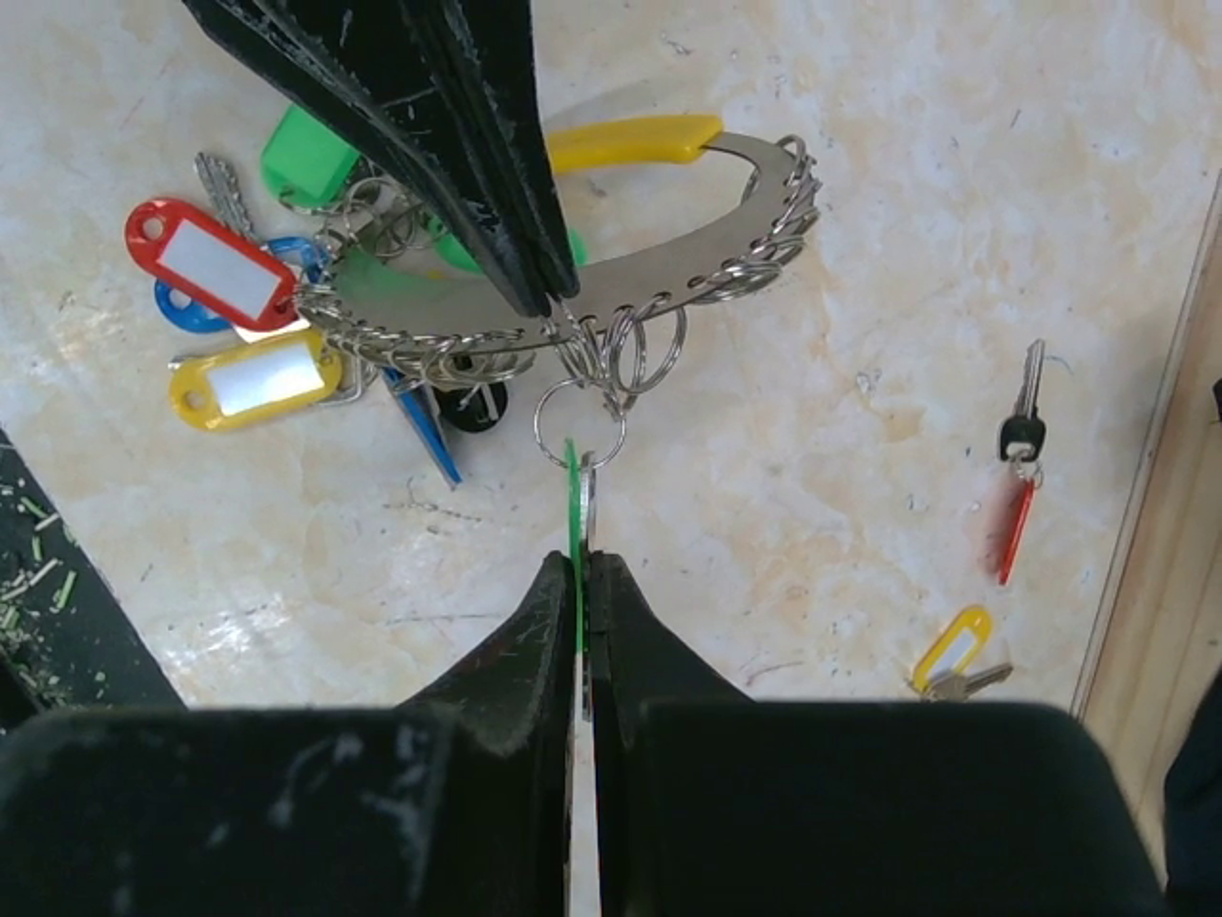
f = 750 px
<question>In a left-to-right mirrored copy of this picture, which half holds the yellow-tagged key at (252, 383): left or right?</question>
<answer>right</answer>
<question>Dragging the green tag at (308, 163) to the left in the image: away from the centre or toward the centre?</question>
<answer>away from the centre</answer>
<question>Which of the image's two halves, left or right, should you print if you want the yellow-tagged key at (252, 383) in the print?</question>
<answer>left</answer>
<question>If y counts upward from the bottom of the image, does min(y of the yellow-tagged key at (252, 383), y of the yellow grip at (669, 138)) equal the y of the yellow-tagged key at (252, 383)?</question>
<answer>yes</answer>
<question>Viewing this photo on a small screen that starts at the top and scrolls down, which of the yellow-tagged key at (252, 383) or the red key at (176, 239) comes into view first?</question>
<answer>the red key</answer>
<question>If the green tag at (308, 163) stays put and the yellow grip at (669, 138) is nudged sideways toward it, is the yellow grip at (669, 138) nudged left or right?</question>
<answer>left</answer>
